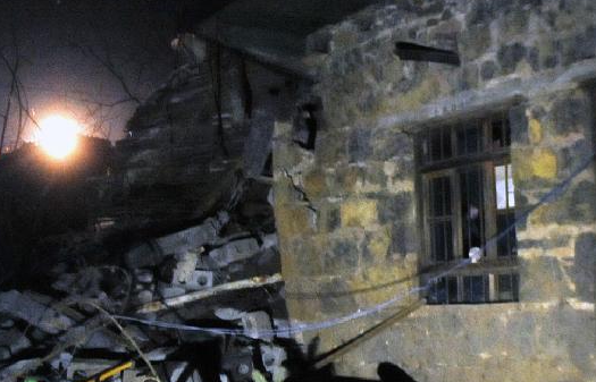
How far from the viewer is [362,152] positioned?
7.24 metres

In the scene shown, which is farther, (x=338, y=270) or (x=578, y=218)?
(x=338, y=270)

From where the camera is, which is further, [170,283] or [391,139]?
[170,283]

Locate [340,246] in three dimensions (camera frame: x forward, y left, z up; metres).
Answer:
(7.42, -0.47, -0.64)

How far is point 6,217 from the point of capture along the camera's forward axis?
1761 cm

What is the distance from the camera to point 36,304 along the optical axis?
8.32m

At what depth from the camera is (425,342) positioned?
21.5 ft

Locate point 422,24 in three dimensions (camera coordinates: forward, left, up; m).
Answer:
(6.70, -1.24, 1.67)

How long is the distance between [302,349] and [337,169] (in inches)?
86.1

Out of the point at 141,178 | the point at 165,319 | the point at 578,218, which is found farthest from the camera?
the point at 141,178

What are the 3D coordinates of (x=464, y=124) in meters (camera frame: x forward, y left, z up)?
(6.53, -1.62, 0.65)

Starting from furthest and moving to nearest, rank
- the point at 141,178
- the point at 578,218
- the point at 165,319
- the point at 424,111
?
the point at 141,178 → the point at 165,319 → the point at 424,111 → the point at 578,218

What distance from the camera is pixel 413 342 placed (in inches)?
262

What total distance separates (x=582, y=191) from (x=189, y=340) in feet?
15.2

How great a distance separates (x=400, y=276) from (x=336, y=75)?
2422 mm

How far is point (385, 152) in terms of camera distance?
23.1 feet

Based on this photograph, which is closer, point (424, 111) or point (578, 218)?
point (578, 218)

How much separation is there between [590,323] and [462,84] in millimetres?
2434

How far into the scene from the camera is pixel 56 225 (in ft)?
55.3

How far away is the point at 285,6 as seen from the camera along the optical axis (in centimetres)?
707

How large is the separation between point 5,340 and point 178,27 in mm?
4589

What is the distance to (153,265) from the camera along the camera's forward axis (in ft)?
30.1

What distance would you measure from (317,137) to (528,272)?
2.94 meters
